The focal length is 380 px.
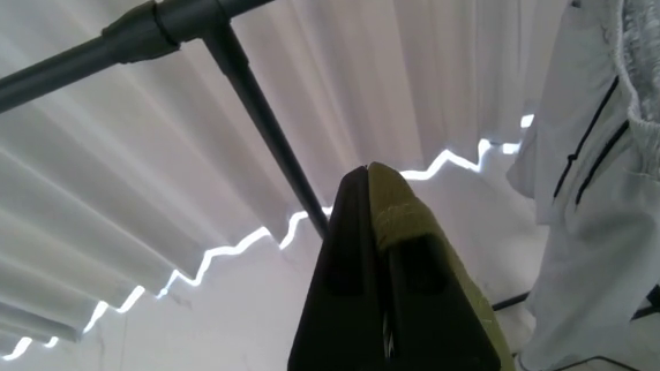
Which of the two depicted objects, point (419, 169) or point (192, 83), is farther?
point (419, 169)

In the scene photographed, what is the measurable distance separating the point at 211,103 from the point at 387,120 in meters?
0.549

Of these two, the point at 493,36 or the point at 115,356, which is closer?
the point at 493,36

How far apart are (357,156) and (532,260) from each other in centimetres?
66.3

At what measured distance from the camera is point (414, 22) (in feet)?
3.235

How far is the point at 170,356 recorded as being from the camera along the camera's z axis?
1366 millimetres

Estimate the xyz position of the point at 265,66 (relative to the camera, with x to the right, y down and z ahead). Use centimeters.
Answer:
(-17.3, -32.5, 102.4)

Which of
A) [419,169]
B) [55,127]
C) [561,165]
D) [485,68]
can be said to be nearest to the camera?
[561,165]

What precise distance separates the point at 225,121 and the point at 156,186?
31.5 cm

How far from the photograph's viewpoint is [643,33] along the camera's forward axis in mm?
364

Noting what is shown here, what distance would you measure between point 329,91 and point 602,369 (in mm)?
1052

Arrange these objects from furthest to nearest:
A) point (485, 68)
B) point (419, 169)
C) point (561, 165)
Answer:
point (419, 169) > point (485, 68) > point (561, 165)

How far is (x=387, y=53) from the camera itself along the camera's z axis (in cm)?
104.1

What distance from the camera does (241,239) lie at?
153.6 cm

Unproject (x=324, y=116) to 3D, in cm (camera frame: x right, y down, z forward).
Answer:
(-1.6, -22.0, 120.8)

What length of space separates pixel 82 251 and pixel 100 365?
1.605 ft

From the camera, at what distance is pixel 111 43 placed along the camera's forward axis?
0.278 m

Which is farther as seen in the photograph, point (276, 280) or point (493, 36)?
point (276, 280)

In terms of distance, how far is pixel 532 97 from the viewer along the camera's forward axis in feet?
4.455

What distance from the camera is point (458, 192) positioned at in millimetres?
1367

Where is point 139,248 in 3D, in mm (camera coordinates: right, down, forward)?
(-692, 228, 1364)

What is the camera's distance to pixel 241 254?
1.506 meters

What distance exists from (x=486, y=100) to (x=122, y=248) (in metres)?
1.379
